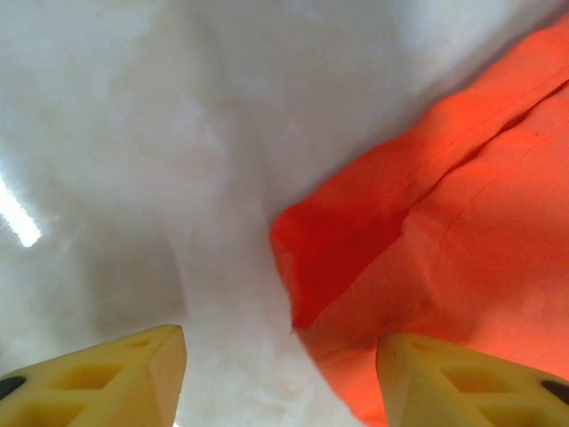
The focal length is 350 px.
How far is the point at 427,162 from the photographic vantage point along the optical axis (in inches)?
4.26

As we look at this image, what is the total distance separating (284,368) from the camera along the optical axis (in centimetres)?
12.0

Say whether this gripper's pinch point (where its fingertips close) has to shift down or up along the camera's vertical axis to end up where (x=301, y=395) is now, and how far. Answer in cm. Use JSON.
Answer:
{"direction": "down", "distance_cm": 3.0}

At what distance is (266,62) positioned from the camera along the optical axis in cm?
9.4

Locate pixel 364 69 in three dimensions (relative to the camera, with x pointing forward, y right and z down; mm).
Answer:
(104, 26, -44)

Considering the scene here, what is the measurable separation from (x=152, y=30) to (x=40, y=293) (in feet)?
0.236

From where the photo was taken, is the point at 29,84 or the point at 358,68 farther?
the point at 358,68

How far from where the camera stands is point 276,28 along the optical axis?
9.3cm

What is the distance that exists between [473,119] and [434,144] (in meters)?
0.016

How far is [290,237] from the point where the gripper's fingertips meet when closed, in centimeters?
3.0

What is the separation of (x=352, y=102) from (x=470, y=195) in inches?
1.89

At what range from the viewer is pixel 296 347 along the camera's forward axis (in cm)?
11.9

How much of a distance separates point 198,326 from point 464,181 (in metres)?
0.095

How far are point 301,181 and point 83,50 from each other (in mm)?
64

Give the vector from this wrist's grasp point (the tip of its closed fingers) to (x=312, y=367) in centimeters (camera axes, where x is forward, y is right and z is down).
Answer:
(3.0, 1.1, 1.9)

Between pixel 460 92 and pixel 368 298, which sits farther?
pixel 460 92

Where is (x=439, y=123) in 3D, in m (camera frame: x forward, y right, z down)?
(0.108, 0.050, -0.029)

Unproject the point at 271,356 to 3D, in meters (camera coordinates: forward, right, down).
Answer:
(0.117, -0.002, 0.047)

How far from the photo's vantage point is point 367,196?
0.105 metres

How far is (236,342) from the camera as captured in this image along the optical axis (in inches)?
4.38

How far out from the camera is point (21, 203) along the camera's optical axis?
8.3cm

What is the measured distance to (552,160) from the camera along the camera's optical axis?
0.116 metres

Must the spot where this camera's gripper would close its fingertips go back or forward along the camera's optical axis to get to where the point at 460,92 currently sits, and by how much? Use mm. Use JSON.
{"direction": "forward", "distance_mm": 19}

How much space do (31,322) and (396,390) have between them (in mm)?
94

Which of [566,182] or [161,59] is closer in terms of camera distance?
[161,59]
